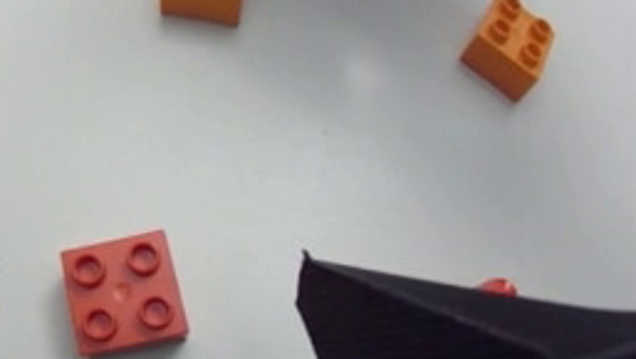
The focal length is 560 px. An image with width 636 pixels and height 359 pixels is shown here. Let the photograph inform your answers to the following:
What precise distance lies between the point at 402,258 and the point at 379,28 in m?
0.094

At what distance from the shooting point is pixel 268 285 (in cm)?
17.8

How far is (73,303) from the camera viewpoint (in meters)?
0.143

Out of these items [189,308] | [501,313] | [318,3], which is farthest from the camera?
[318,3]

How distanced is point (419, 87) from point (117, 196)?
0.122 metres

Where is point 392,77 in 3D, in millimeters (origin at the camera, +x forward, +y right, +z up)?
(218, 30, 38)

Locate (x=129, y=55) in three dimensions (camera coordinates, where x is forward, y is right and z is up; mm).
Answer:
(196, -69, 46)

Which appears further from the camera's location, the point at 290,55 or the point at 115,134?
the point at 290,55

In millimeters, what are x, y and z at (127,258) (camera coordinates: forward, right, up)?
(150, -52, -23)

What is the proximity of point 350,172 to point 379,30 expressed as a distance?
0.065m

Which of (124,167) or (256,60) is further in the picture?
(256,60)

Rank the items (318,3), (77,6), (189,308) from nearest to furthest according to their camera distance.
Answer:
(189,308), (77,6), (318,3)

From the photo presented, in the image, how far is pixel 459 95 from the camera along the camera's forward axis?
22.3 centimetres

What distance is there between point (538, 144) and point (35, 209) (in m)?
0.195

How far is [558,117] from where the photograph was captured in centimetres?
23.2

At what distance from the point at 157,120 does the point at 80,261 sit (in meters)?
0.062

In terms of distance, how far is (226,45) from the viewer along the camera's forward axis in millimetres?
206

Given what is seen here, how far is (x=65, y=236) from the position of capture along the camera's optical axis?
167 millimetres

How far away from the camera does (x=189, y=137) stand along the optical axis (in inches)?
7.47

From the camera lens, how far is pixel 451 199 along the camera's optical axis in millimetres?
205

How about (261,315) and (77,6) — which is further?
(77,6)

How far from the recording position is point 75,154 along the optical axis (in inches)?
6.97

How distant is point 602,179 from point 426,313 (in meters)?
0.185
